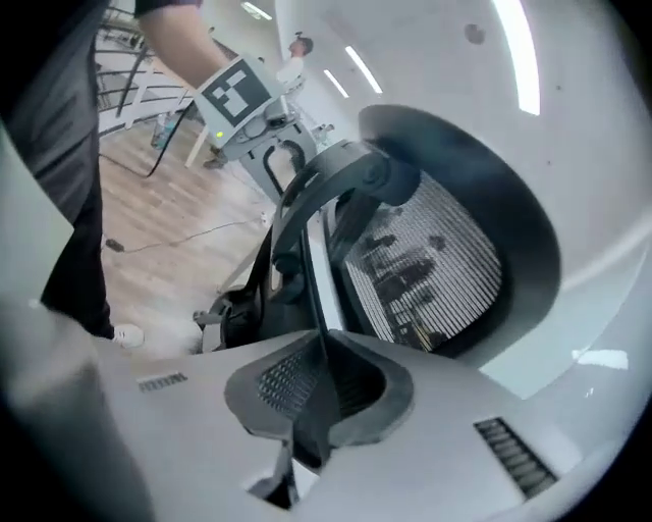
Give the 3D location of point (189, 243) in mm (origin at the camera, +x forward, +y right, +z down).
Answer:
(922, -1020, -116)

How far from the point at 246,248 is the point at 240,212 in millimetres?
455

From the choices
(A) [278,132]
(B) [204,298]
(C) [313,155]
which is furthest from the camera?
(B) [204,298]

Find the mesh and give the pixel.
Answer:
[428, 264]

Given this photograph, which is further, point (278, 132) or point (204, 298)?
point (204, 298)

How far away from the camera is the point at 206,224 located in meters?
1.098

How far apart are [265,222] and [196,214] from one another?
77.3 centimetres

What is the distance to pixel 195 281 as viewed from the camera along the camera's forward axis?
0.847 metres

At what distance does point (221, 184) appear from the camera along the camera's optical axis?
143.5 centimetres

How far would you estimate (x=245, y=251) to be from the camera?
1313 millimetres

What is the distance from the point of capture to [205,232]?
1.062 m

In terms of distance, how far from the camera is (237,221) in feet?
4.587

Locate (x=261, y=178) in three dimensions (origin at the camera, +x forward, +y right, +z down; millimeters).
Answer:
(185, -88, -108)

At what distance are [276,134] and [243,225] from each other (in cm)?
151.0

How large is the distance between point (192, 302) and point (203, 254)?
0.378 m

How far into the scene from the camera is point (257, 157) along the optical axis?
17.0cm

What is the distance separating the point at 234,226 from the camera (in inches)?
52.80
